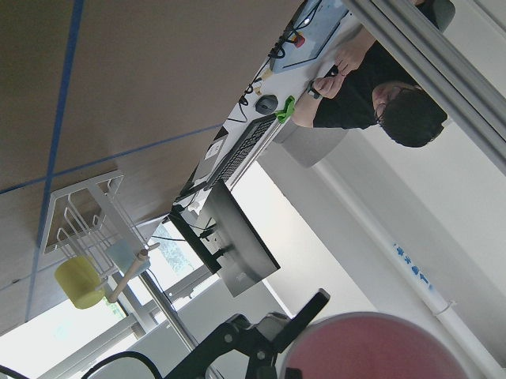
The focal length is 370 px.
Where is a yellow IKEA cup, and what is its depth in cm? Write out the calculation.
Location: (76, 275)
Endpoints: (66, 261), (95, 304)
Span in the image = sqrt((95 - 66)^2 + (304 - 261)^2) = 52 px
Physical span: about 10.0 cm
Distance from the camera = focal length * physical span / span in the image = 370 * 10.0 / 52 = 71.2 cm
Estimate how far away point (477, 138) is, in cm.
51.4
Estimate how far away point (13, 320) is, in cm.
102.7
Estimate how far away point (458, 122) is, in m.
0.522
